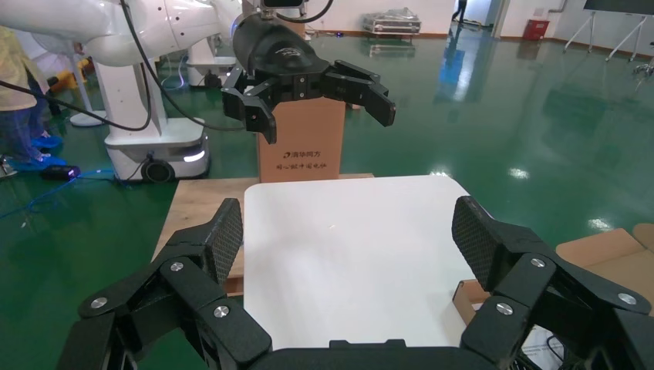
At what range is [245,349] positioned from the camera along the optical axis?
0.071 m

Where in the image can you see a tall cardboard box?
[301,139]

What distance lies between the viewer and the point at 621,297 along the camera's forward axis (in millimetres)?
87

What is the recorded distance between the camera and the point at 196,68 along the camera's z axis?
3.720 meters

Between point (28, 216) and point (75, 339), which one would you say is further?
point (28, 216)

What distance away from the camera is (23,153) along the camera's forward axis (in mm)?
2292

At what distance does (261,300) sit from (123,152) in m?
1.960

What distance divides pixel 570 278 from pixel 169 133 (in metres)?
2.452

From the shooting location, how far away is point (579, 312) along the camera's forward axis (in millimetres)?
91

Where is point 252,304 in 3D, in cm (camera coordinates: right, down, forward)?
(-13.4, 20.2, 58.6)

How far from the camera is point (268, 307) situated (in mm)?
582

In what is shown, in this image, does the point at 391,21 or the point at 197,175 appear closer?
the point at 197,175

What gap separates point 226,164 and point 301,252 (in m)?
1.952

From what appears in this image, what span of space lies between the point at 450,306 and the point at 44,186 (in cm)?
267.7

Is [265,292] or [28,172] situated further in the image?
[28,172]

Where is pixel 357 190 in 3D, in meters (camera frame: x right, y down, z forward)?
(0.075, 0.005, 0.896)

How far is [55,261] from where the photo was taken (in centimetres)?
164.6

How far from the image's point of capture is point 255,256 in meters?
0.689
